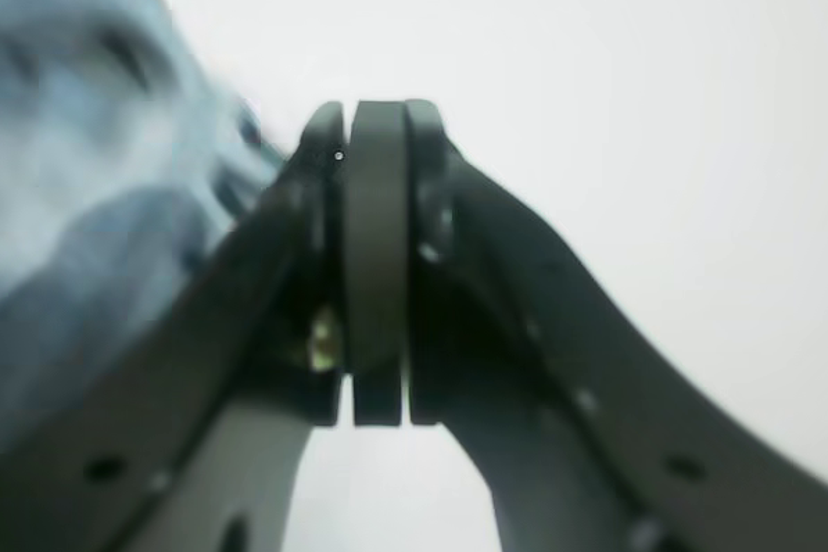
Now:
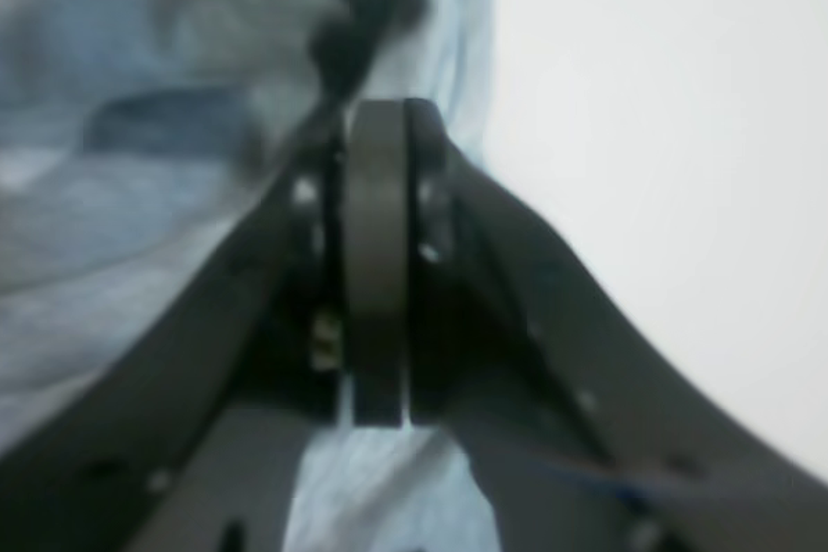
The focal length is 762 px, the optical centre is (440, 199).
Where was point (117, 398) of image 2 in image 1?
on the gripper
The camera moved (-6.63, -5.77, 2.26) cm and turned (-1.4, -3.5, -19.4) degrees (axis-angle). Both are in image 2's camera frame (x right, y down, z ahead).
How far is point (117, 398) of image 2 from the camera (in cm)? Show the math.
In image 1: it moves with the camera, so can't triangulate
Estimated depth ≈ 6.5 cm
